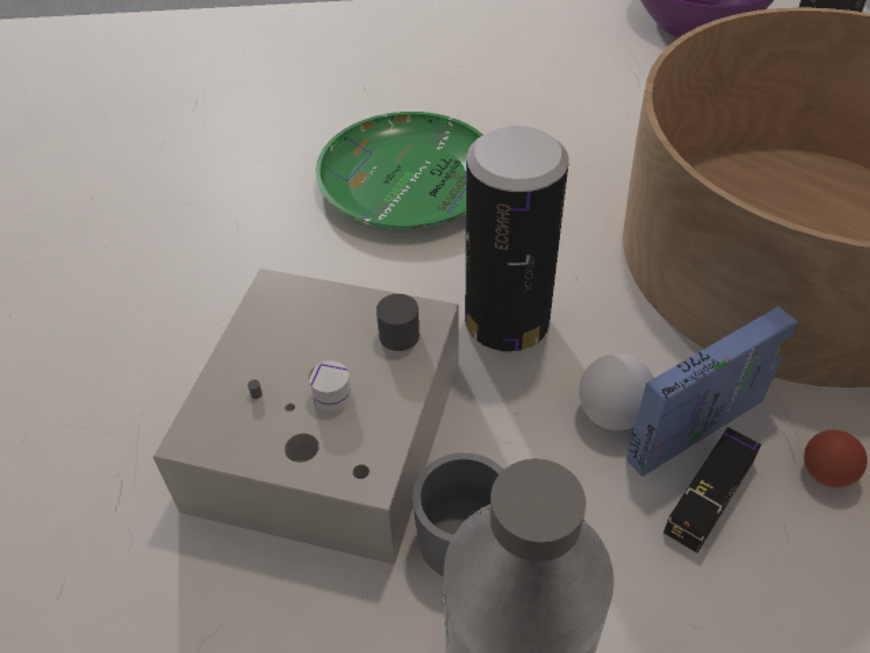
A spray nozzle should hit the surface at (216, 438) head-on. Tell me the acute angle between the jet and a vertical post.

About 0 degrees.

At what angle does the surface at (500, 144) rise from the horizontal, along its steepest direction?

About 0 degrees.

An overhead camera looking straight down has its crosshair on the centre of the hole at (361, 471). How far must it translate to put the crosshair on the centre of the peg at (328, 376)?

About 2 inches.

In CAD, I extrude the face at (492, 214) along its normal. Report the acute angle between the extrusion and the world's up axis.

About 90 degrees.

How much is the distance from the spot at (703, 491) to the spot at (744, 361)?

About 3 inches.

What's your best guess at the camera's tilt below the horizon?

About 48 degrees.

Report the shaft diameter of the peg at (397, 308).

About 1 inch.

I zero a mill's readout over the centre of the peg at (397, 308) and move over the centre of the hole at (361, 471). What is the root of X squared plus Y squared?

About 3 inches.

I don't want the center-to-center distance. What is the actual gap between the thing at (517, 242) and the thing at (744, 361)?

About 4 inches.

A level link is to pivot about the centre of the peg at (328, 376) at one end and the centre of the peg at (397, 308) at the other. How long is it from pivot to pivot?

About 2 inches.

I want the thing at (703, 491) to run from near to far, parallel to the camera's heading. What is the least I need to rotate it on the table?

About 39 degrees.

